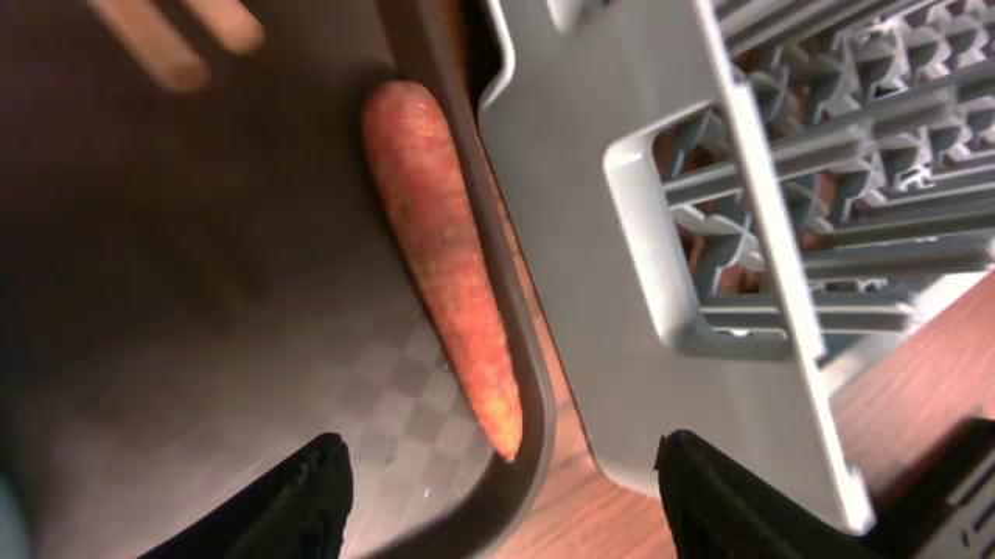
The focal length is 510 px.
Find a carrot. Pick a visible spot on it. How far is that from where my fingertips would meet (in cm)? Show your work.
Where the fingertips would meet: pixel (496, 458), depth ≈ 9.5 cm
Carrot: pixel (409, 146), depth ≈ 15.1 cm
Forward = object depth − fingertip depth = 15.1 − 9.5 = 5.6 cm
Right of the fingertips ≈ -2.7 cm
Down from the fingertips ≈ -7.4 cm
Total distance = √(forward² + right² + down²) = √(5.6² + (-2.7)² + (-7.4)²) = 9.7 cm
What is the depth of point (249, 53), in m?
0.155
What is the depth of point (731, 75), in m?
0.108
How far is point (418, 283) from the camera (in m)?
0.164
